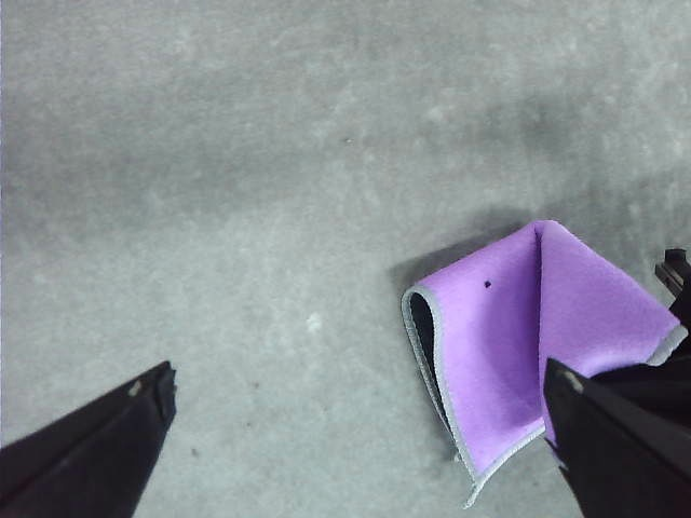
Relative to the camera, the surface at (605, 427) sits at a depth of 9.3cm.
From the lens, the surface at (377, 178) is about 28.5cm away.
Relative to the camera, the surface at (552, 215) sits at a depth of 33.3cm.
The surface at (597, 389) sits 10.7cm from the camera.
